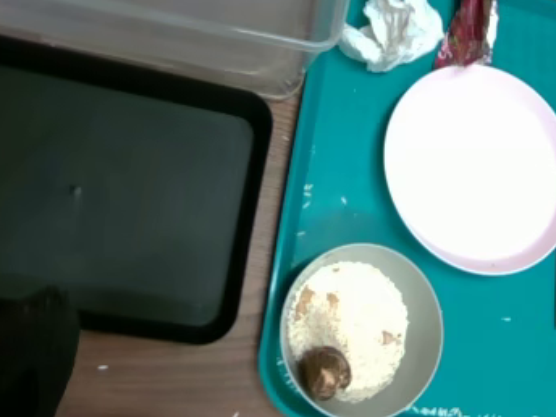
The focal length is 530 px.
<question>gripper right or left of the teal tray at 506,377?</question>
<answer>Left.</answer>
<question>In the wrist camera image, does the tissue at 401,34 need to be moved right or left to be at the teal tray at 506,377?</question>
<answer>Right.</answer>
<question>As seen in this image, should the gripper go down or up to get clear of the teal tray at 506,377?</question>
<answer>Up.</answer>
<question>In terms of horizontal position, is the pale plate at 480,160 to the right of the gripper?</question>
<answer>Yes.</answer>
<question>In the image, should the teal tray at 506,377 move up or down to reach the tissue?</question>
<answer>Up.</answer>
